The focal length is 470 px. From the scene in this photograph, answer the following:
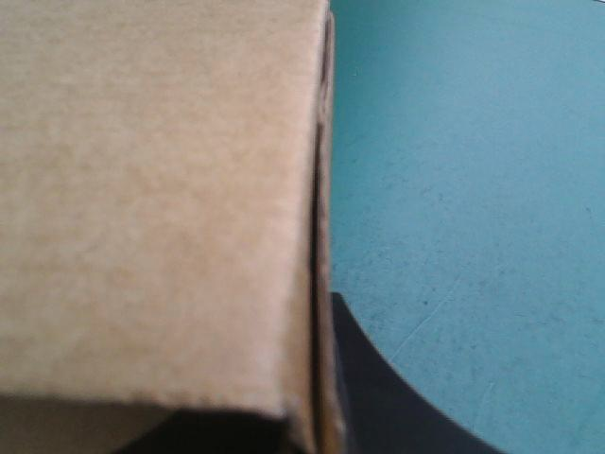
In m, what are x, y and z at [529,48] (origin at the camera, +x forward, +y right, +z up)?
(0.346, 0.168, 0.114)

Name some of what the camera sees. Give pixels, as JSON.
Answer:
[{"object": "board", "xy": [151, 188]}]

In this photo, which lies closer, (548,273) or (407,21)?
(548,273)

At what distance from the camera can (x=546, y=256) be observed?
0.26 metres

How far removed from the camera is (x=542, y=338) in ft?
0.78

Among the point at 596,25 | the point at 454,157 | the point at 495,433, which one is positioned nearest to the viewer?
the point at 495,433

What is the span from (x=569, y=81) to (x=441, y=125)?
99mm

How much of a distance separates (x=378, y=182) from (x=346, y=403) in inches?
8.86

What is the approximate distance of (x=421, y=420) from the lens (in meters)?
0.07

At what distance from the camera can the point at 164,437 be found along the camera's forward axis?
0.06 meters

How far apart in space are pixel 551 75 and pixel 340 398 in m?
0.33

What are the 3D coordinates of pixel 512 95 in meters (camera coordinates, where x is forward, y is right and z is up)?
(0.323, 0.145, 0.075)

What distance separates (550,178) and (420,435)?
26.5 cm

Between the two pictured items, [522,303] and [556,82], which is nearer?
[522,303]

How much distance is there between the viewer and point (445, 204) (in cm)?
27.9

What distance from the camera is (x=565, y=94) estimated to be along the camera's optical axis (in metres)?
0.32

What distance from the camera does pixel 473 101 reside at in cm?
32.1

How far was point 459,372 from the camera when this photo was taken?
0.23m
